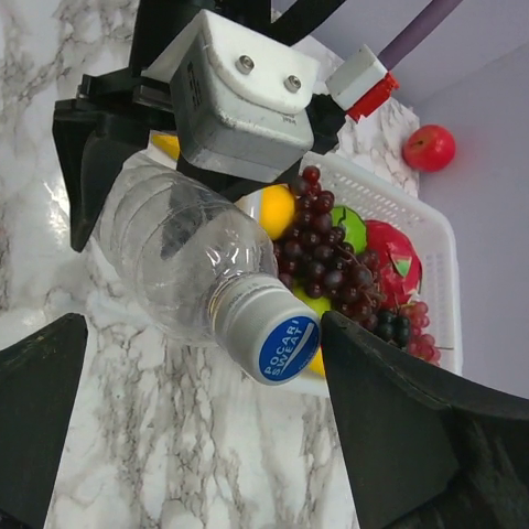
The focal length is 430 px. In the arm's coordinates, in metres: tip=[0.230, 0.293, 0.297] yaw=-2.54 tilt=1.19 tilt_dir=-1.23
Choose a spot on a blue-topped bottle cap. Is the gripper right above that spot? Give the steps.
Blue-topped bottle cap: at (269, 328)
Spot straight below the gripper: (35, 355)
Offset right in the image: about 0.010 m
Offset up in the image: about -0.003 m
Image right, in the arm's axes = (cos(yaw), sin(yaw)) = (cos(-2.54), sin(-2.54)) = (-0.824, -0.566)
Image up, in the arm's axes = (-sin(yaw), cos(yaw)) = (0.566, -0.824)
Move = offset right * image right + offset up * image up = 0.010 * (-0.824, -0.566) + (-0.003) * (0.566, -0.824) = (-0.010, -0.003) m
New position = tip + move = (0.230, 0.293) + (-0.010, -0.003) = (0.220, 0.290) m
Distance to move = sqrt((-0.010)^2 + (-0.003)^2) = 0.010 m
Lined up (within 0.02 m)? 0.010 < 0.02, so yes
